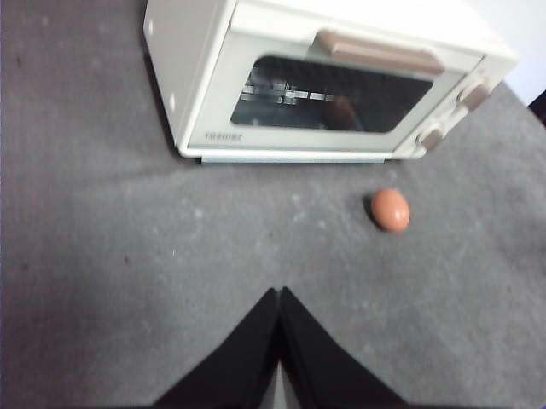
From the end effector fingertips to the egg seen at 390,210 it is 15 inches.
